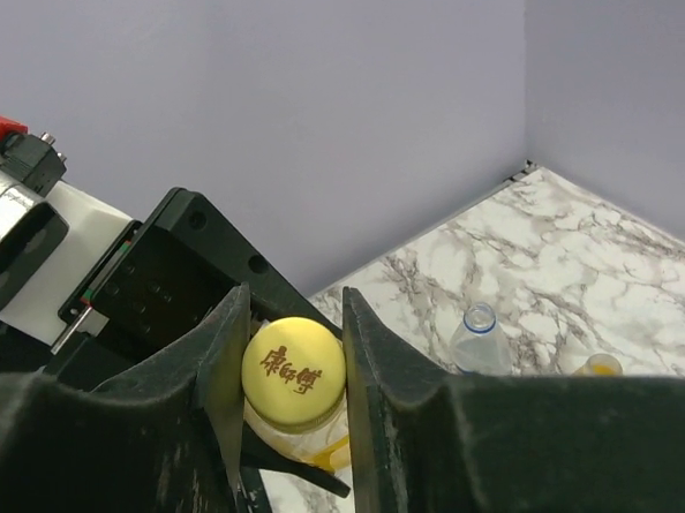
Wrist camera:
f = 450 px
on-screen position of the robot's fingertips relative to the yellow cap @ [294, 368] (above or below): Above.
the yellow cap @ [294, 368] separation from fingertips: 38 millimetres.
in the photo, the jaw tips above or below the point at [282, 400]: Above.
